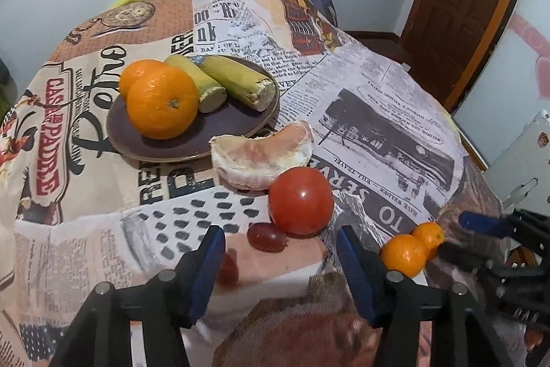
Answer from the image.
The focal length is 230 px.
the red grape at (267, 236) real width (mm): 29
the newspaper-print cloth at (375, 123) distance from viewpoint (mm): 253
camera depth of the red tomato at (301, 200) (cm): 15
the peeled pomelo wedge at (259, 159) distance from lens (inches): 7
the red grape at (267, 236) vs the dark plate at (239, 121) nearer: red grape
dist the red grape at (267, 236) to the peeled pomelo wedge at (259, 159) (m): 0.06
